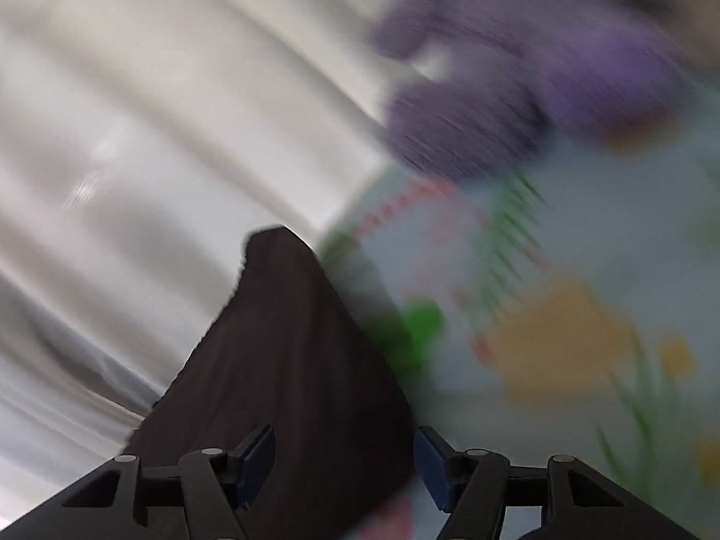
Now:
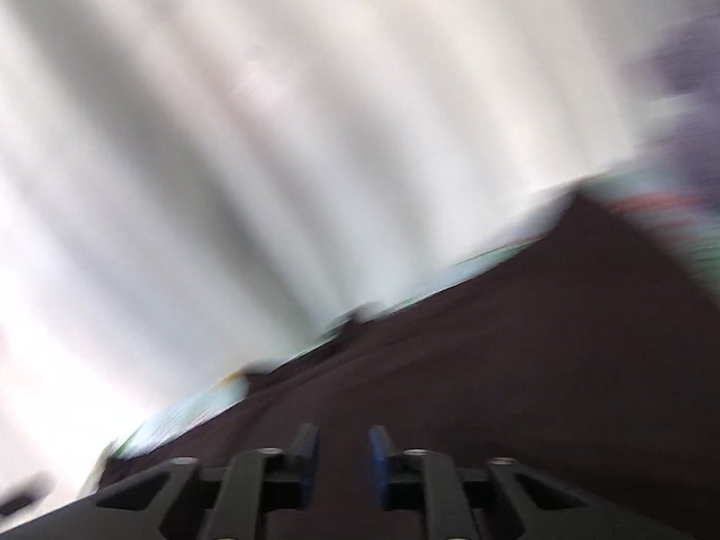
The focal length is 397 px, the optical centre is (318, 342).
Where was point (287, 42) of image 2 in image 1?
[49, 162]
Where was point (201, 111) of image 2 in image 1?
[3, 256]
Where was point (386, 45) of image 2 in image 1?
[135, 126]
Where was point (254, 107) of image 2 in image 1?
[43, 236]
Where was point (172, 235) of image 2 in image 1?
[25, 377]
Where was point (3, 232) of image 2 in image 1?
out of view
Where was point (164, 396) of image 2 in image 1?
hidden
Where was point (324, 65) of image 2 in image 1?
[87, 171]
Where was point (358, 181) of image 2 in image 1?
[157, 271]
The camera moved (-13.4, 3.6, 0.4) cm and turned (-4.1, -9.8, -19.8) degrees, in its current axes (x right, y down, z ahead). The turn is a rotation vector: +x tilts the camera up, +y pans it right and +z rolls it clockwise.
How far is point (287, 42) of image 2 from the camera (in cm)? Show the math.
Same point in image 1: (49, 162)
Lens distortion: too large to triangulate
Depth by eye ~ 40.2 cm
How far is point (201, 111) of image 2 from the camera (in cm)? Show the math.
Same point in image 1: (3, 256)
Lens distortion: too large to triangulate
Depth by eye ~ 46.1 cm
